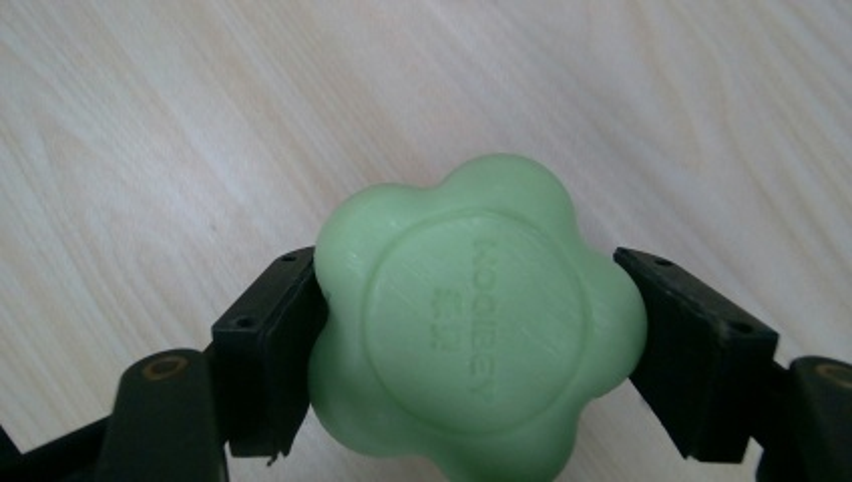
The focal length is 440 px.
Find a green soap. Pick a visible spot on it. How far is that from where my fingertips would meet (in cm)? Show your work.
Where the fingertips would meet: pixel (459, 266), depth ~ 11.2 cm
Green soap: pixel (483, 334), depth ~ 7.1 cm
Forward = object depth - fingertip depth = 7.1 - 11.2 = -4.1 cm
Right of the fingertips ~ 0.1 cm
Down from the fingertips ~ 0.9 cm
Total distance = sqrt(forward**2 + right**2 + down**2) = sqrt((-4.1)**2 + 0.1**2 + 0.9**2) = 4.2 cm
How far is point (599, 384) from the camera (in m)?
0.07
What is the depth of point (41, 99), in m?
0.15
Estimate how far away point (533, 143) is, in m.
0.15
